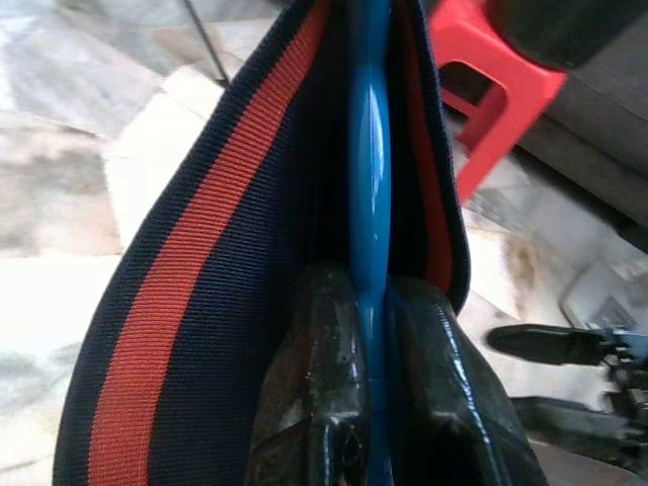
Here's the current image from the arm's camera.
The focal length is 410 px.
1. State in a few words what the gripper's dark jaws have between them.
a glossy blue rod
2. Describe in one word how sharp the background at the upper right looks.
blurry
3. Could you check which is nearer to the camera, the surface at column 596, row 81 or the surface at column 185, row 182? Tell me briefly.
Going with the surface at column 185, row 182.
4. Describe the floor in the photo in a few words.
pale, stone-like tiles
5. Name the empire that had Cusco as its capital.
the Inca Empire
